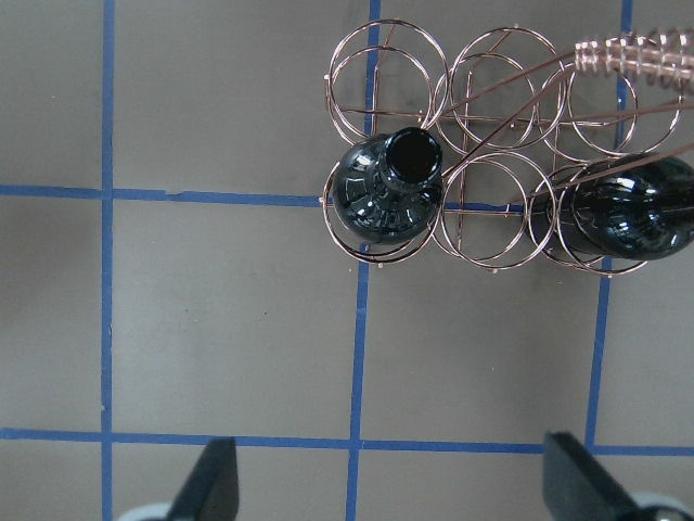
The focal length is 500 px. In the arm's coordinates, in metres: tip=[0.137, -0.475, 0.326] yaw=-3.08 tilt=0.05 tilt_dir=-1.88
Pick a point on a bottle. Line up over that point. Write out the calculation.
Bottle: pixel (386, 211)
Spot straight below the gripper: (356, 306)
Error right in the picture ≈ 0.014 m
Error up in the picture ≈ 0.082 m
Picture right, in the arm's axes = (cos(yaw), sin(yaw)) = (cos(-3.08), sin(-3.08)) = (-0.998, -0.062)
Picture up, in the arm's axes = (-sin(yaw), cos(yaw)) = (0.062, -0.998)
Move = error right · picture right + error up · picture up = 0.014 · (-0.998, -0.062) + 0.082 · (0.062, -0.998) = (-0.009, -0.083) m
Target = tip + move = (0.137, -0.475) + (-0.009, -0.083) = (0.128, -0.558) m
Length of the move = √((-0.009)² + (-0.083)²) = 0.083 m
Lined up already (within 0.02 m)? 0.083 ≥ 0.02, so no
